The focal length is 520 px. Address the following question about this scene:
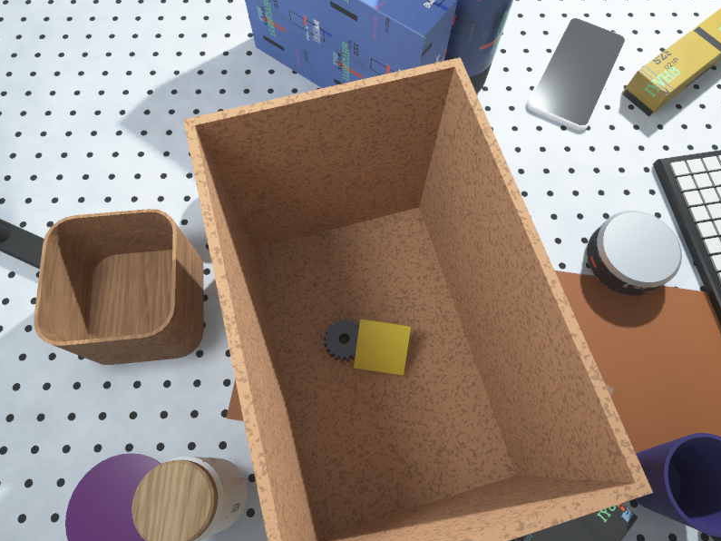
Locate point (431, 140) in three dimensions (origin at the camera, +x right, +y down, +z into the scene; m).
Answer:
(0.062, -0.113, 0.453)

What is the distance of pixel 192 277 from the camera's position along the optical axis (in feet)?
1.655

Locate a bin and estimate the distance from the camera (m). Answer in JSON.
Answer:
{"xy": [121, 288], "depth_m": 0.538}

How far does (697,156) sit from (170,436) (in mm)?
638

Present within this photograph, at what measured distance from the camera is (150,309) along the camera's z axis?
530 millimetres

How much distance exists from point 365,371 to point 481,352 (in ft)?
0.372

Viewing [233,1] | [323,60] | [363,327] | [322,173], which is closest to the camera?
[322,173]

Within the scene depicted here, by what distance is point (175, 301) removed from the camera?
0.444 meters

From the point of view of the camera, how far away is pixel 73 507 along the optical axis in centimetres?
46.4

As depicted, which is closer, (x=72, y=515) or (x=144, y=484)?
(x=144, y=484)

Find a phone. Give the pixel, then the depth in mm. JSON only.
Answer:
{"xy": [577, 73], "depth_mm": 635}

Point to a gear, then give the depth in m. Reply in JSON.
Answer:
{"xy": [336, 336], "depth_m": 0.506}

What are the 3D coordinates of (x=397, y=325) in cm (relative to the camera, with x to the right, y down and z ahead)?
(3.5, 5.2, 49.2)

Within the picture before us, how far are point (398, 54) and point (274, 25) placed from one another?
177 millimetres

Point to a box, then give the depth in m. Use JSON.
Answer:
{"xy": [351, 34], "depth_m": 0.519}

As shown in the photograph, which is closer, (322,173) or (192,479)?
(192,479)

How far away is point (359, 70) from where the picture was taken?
0.556 m

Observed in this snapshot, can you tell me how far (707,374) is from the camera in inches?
20.27

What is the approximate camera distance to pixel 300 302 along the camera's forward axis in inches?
21.04

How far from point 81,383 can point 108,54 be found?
406mm

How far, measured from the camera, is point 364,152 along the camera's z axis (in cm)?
44.1
